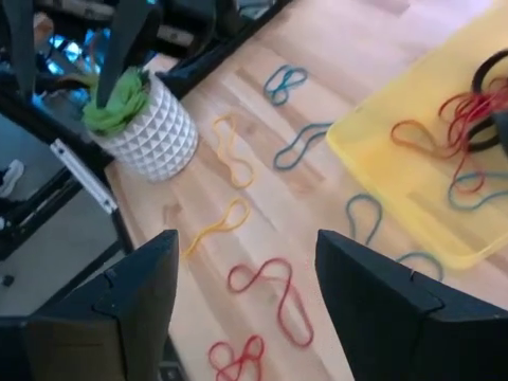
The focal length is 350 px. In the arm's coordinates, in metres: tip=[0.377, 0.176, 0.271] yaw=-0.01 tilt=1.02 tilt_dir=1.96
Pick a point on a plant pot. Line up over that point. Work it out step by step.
Plant pot: pixel (149, 127)
Spot straight below the gripper: (394, 344)
Offset right in the picture ≈ -0.233 m
Offset up in the picture ≈ 0.279 m
Picture right, in the arm's axes = (cos(yaw), sin(yaw)) = (cos(-0.01), sin(-0.01)) = (1.000, -0.010)
Picture up, in the arm's axes = (-sin(yaw), cos(yaw)) = (0.010, 1.000)
Move = offset right × picture right + offset up × picture up = -0.233 × (1.000, -0.010) + 0.279 × (0.010, 1.000) = (-0.230, 0.281) m
New position = tip + move = (0.377, 0.176) + (-0.230, 0.281) = (0.147, 0.457) m
Length of the move = √((-0.230)² + 0.281²) = 0.363 m
Lined up before the move (within 0.02 m)? 0.363 ≥ 0.02, so no
